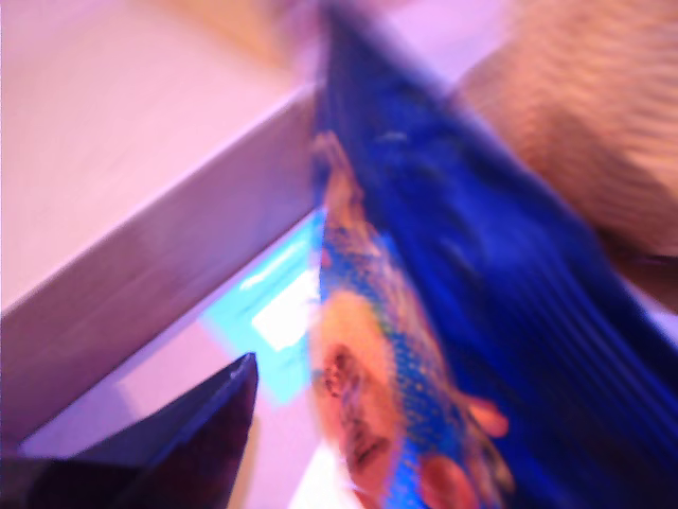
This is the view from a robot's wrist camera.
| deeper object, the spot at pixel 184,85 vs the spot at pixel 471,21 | The spot at pixel 471,21. |
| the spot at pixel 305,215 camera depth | 258 millimetres. |
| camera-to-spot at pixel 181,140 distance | 215 millimetres. |
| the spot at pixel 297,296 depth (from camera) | 228 millimetres. |
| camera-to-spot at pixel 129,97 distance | 246 millimetres. |
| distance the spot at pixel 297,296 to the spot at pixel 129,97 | 134 millimetres. |
